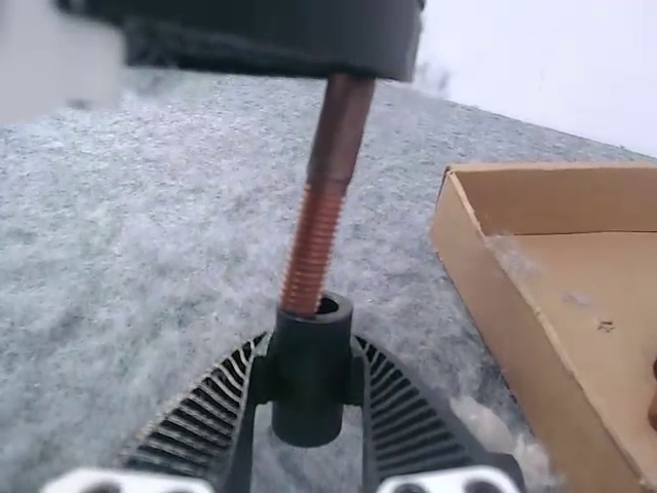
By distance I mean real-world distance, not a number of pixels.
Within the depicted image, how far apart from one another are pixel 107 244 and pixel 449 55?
1.018 ft

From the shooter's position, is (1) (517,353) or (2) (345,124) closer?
(2) (345,124)

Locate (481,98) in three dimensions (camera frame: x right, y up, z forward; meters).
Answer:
(0.121, 0.126, 0.392)

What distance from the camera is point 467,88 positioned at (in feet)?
1.296

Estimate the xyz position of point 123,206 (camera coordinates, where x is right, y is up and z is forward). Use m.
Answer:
(-0.114, 0.021, 0.246)

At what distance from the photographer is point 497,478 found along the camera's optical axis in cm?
7.3

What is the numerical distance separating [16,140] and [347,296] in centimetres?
24.7

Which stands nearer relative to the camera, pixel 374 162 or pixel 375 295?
pixel 375 295

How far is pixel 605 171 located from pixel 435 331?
11.8cm

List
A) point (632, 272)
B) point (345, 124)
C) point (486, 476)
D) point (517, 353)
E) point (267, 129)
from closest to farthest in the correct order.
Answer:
point (486, 476), point (345, 124), point (517, 353), point (632, 272), point (267, 129)

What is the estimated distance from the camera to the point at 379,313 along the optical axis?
19.4cm

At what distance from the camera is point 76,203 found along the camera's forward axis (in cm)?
24.4

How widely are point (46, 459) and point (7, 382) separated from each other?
0.120 ft

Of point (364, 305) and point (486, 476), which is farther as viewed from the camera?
point (364, 305)

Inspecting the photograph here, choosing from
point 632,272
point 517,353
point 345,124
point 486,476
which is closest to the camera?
point 486,476

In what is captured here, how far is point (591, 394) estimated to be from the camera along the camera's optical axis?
12.6 cm

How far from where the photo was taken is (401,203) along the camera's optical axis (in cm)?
26.5

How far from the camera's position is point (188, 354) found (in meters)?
0.173

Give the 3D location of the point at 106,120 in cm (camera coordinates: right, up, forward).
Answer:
(-16.4, 8.9, 32.8)

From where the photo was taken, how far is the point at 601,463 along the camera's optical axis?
0.123 m

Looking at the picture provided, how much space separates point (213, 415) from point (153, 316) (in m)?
0.105

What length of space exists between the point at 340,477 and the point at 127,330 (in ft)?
0.322

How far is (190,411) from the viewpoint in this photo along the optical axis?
0.094 meters
